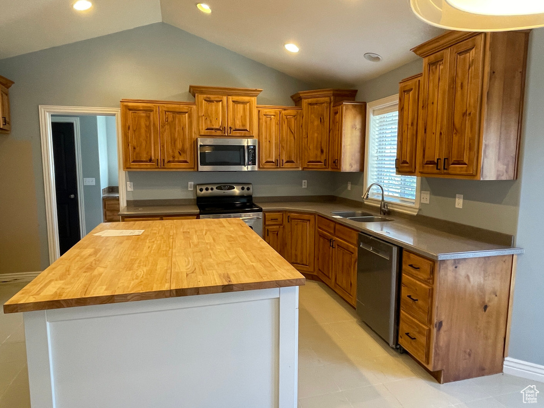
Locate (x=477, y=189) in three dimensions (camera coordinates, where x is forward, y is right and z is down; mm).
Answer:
(2463, 1468, -104)

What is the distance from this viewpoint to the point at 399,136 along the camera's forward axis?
2914mm

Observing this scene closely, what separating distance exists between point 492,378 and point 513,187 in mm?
1259

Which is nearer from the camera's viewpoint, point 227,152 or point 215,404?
point 215,404

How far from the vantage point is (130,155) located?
384cm

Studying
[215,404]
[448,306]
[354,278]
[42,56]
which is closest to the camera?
[215,404]

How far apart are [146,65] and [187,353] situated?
11.9 feet

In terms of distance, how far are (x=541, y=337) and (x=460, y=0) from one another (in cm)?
224

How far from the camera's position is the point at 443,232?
272 cm

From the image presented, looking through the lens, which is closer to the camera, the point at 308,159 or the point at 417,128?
the point at 417,128

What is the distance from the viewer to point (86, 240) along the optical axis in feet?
7.18

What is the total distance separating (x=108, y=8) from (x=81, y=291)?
3116 millimetres

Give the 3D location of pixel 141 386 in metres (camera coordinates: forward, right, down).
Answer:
(1.40, -0.53, 0.74)

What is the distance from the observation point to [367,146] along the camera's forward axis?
12.8 feet

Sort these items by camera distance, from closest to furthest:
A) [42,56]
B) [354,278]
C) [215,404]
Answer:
[215,404]
[354,278]
[42,56]

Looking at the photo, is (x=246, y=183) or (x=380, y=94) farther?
(x=246, y=183)

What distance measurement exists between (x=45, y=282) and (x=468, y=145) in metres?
2.38

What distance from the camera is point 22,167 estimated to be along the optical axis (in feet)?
12.8

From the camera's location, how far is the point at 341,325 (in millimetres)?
2986

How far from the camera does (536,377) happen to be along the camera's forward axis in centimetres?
223

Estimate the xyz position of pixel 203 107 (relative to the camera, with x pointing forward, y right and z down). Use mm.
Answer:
(3895, -778, -1090)

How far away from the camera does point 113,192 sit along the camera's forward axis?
20.9 ft

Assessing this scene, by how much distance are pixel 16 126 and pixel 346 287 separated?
396 centimetres
